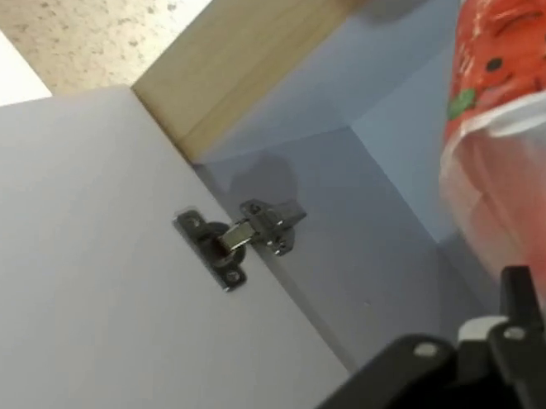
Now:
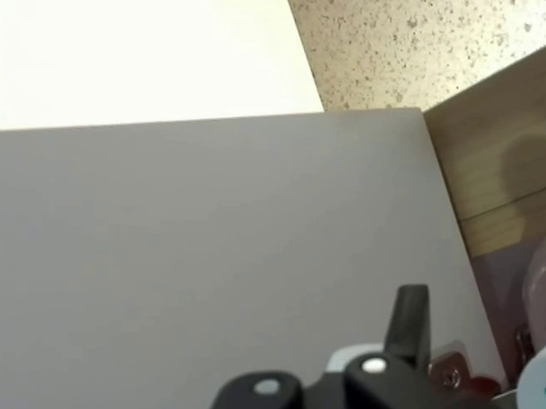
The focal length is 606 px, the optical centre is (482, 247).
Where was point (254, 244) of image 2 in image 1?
[44, 162]
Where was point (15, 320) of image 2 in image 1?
out of view
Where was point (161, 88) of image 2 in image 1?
out of view
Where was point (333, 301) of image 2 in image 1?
[102, 186]
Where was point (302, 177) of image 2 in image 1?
[62, 127]
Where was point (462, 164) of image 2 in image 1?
[166, 108]
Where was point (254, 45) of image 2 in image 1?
[2, 89]
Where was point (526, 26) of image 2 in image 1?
hidden
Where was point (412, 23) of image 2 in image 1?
[137, 41]
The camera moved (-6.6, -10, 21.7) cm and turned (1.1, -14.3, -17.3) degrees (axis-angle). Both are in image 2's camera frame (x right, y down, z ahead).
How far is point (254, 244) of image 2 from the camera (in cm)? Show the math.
Same point in image 1: (44, 162)
Lens distortion: small
With the camera's turn undone = (44, 162) rotated by (-1.1, 14.3, 17.3) degrees = (278, 94)
Shift in y = 94 - 244 = -150 px
Pixels from centre = 94 - 247 = -153 px
Depth = (focal length * move down - pixels from centre * move ahead) / shift = (606 * (-10) - (-153) * 21.7) / (-150) = (-6060 - (-3320.1)) / (-150) = -2739.9 / (-150) = 18.3 cm
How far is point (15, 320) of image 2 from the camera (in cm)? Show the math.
Same point in image 1: out of view, so can't triangulate
Depth ≈ 13.7 cm
